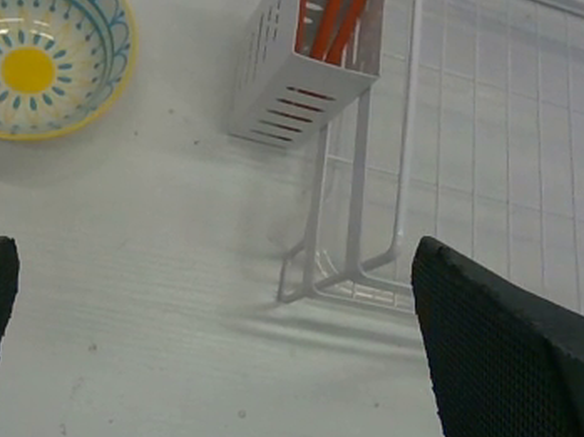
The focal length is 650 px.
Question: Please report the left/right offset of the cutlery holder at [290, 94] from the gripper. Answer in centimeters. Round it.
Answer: Probably 3 cm right.

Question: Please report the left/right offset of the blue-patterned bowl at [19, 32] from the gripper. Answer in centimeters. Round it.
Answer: Probably 12 cm left.

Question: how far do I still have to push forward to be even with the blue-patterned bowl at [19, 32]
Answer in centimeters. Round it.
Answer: The blue-patterned bowl at [19, 32] is 24 cm ahead.

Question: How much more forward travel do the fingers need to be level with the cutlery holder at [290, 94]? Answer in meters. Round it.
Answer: 0.19 m from the fingertips.

